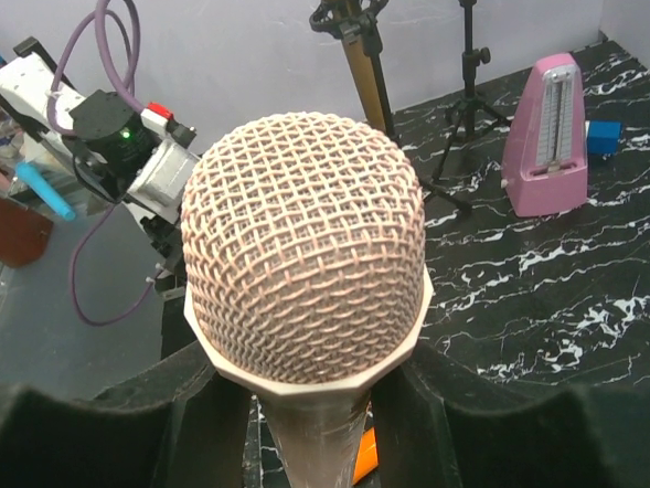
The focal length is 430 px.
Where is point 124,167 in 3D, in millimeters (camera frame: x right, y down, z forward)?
(-173, -66, 370)

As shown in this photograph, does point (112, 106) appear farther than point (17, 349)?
No

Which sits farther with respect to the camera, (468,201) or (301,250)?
(468,201)

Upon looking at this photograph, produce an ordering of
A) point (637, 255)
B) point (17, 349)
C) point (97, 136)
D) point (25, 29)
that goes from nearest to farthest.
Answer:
point (97, 136), point (637, 255), point (25, 29), point (17, 349)

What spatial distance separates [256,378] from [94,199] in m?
1.017

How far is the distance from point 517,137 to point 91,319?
28.87 inches

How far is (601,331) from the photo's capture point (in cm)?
49.4

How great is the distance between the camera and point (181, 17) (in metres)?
0.711

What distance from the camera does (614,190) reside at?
60.2cm

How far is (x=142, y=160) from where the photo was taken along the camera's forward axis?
37.0 centimetres

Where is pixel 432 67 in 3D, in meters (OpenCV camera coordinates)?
(0.205, -0.337, 0.839)

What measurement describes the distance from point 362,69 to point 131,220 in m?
0.576

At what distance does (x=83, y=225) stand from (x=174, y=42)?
17.22 inches

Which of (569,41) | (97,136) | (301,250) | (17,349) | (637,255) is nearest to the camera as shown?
(301,250)

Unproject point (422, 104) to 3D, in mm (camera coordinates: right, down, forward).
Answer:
(184, -265, 830)

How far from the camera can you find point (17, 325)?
2.567 feet

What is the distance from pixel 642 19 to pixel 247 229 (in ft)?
2.977

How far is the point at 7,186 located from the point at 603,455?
164.0 centimetres

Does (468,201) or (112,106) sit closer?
(112,106)

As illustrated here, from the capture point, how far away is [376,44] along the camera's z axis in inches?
17.89

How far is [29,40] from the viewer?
0.542 meters

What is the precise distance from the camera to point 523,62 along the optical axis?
2.792ft

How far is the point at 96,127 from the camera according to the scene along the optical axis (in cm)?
35.2
